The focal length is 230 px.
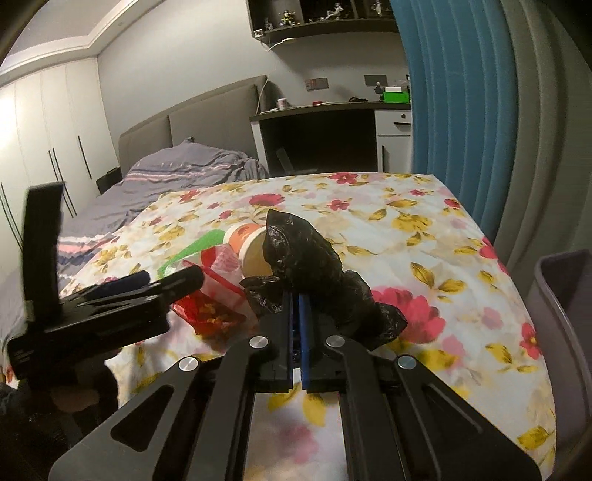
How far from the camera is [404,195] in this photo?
15.46 inches

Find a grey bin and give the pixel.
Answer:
[566,333]

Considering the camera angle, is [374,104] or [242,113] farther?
[242,113]

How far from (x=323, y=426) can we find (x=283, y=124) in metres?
1.661

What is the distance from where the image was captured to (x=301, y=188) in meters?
0.493

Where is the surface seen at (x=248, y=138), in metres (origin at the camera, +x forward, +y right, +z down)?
(1.504, -0.332, -0.743)

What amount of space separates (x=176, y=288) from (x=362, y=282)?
12.2 centimetres

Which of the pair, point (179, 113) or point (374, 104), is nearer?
point (374, 104)

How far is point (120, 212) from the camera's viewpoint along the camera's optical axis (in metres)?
1.068

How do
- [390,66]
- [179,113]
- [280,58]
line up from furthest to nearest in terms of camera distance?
[179,113]
[280,58]
[390,66]

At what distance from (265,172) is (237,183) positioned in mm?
829

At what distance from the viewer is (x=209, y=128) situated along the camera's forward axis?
1556 mm

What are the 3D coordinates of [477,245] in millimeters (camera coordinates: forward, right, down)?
(245, 257, 4)

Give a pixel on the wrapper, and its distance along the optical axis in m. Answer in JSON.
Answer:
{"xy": [211, 311], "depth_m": 0.190}

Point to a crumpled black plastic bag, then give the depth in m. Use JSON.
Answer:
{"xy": [311, 266], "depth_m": 0.122}

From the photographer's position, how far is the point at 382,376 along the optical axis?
0.213 feet

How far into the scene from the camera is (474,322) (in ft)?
0.529

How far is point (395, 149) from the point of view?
3.715 ft

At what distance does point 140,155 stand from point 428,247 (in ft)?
8.071

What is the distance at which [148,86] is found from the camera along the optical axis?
160.0 centimetres
